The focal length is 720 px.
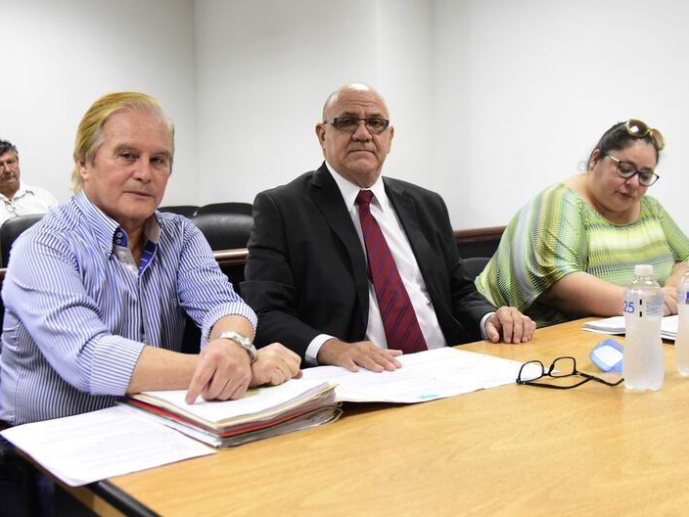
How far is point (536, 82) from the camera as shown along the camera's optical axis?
14.4 ft

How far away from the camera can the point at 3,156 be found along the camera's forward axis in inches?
222

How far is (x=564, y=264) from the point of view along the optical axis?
7.71ft

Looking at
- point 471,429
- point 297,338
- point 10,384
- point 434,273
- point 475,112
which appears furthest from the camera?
point 475,112

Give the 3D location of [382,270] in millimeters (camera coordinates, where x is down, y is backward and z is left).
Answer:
(36, -2132, -112)

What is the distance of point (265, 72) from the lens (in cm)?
587

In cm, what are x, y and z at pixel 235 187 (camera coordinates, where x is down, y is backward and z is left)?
(-64, -647, 98)

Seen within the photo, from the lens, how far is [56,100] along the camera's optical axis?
614 centimetres

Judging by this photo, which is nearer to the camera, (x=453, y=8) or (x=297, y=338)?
(x=297, y=338)

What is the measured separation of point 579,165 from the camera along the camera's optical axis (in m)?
2.68

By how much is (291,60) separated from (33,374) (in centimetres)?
452

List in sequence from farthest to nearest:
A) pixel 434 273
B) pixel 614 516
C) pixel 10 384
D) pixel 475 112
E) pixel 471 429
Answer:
pixel 475 112 > pixel 434 273 > pixel 10 384 > pixel 471 429 > pixel 614 516

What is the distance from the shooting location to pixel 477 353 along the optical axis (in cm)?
178

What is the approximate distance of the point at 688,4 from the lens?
11.9 ft

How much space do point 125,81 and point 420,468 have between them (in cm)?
618

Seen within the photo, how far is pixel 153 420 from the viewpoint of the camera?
1.25 meters

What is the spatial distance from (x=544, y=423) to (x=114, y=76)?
6.04 meters

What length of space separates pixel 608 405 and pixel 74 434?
37.2 inches

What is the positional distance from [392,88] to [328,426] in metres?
3.89

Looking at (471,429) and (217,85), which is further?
(217,85)

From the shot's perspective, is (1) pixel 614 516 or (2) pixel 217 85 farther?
(2) pixel 217 85

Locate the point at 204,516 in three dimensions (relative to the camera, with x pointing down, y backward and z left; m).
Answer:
(0.32, -0.88, 0.17)

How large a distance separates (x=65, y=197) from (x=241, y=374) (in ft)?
18.0
